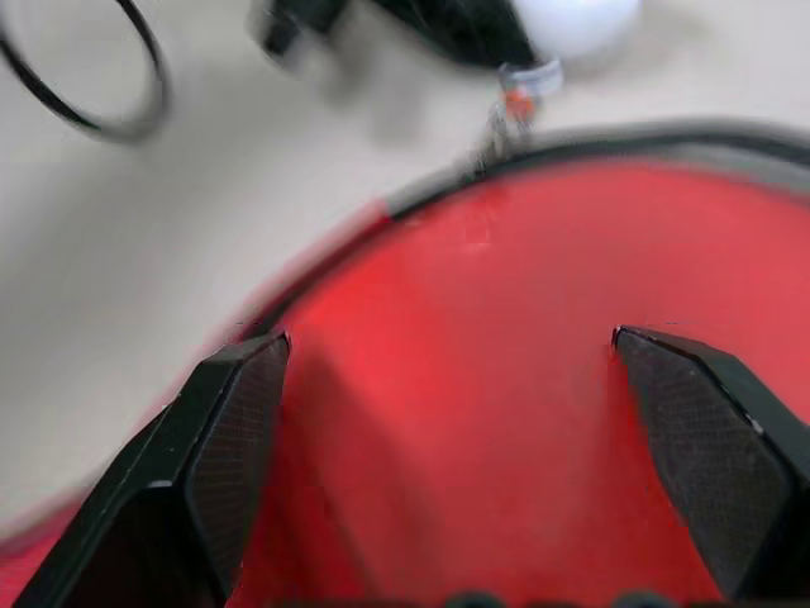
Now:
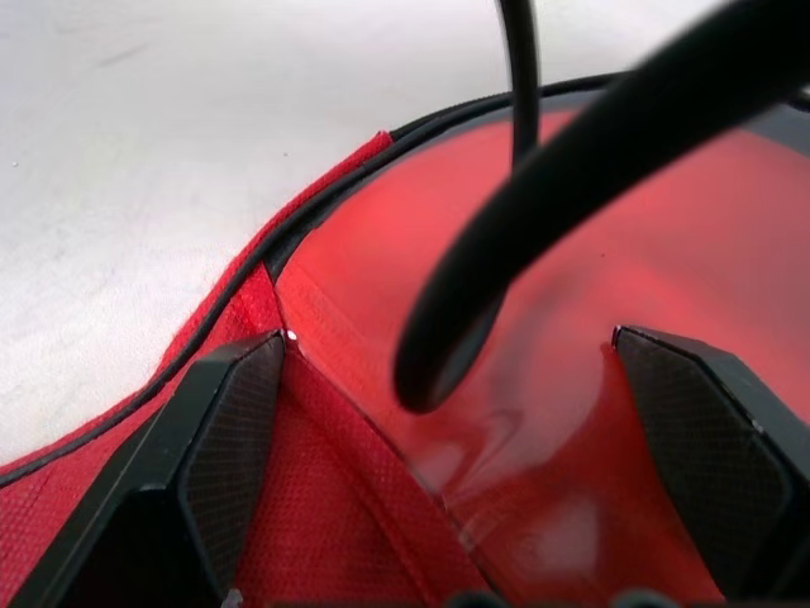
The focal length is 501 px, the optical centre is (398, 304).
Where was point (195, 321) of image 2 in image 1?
hidden
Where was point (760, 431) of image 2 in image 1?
on the gripper
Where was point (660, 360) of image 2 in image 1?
on the gripper
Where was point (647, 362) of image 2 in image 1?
on the gripper
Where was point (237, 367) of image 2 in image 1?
on the gripper
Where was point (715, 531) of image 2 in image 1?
on the gripper
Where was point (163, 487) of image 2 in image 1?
on the gripper
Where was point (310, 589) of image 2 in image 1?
out of view
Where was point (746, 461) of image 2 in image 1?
on the gripper
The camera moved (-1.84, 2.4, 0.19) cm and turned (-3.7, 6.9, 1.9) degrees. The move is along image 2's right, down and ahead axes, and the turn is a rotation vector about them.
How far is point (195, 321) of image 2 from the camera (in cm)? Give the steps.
Match in image 1: hidden, so can't triangulate
Depth by eye ≈ 11.4 cm
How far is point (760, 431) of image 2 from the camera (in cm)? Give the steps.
Match in image 1: it moves with the camera, so can't triangulate
Depth by eye ≈ 6.2 cm
